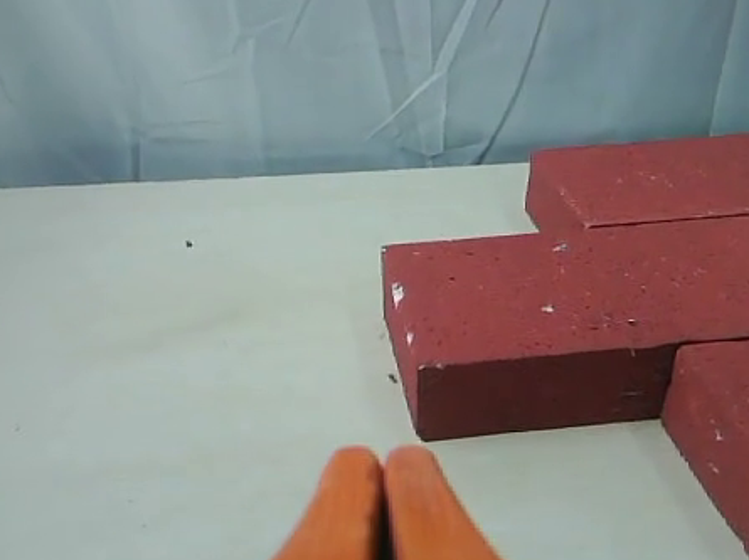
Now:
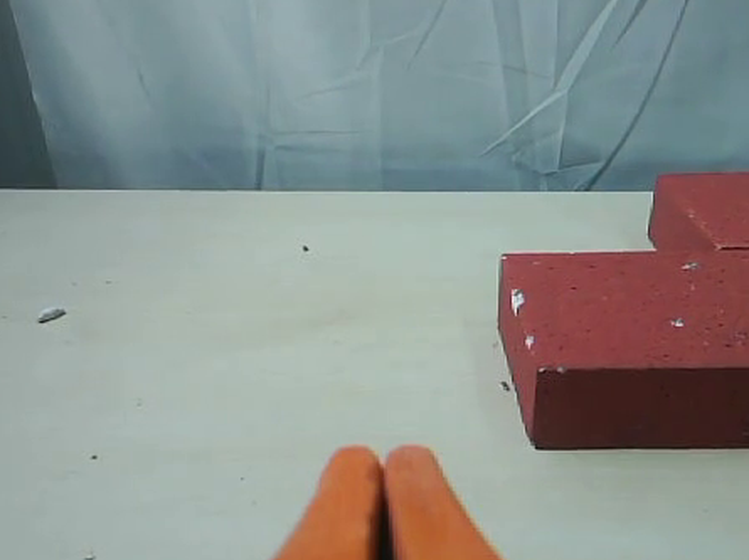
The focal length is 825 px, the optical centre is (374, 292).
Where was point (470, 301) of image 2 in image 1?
[356, 292]
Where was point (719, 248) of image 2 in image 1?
[587, 226]
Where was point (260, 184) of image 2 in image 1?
[136, 176]
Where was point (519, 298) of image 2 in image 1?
[400, 292]
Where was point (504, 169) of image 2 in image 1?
[386, 149]
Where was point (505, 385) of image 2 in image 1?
[393, 378]
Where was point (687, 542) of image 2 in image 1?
[564, 521]
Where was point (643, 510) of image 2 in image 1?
[524, 493]
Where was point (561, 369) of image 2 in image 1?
[440, 365]
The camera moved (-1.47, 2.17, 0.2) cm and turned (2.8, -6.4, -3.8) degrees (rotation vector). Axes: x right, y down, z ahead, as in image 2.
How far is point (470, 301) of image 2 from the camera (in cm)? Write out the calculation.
Match in image 1: (356, 292)
Lens distortion: small
Corrected for the turn = (356, 292) rotated by (-2.8, 6.4, 3.8) degrees = (447, 334)
Parallax in y = 334 - 301 = 33 px
Pixels from centre = 334 - 292 = 42 px
Depth = (focal length × move down - pixels from centre × move ahead) / parallax = (825 × 2.17 - 42 × 0.2) / 33 = (1790.25 - 8.4) / 33 = 1781.85 / 33 = 54.0 cm
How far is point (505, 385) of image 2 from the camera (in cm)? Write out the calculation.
Match in image 1: (393, 378)
Lens distortion: small
Corrected for the turn = (393, 378) rotated by (-2.8, 6.4, 3.8) degrees = (479, 424)
Parallax in y = 424 - 385 = 39 px
Pixels from centre = 424 - 292 = 132 px
Depth = (focal length × move down - pixels from centre × move ahead) / parallax = (825 × 2.17 - 132 × 0.2) / 39 = (1790.25 - 26.4) / 39 = 1763.85 / 39 = 45.2 cm
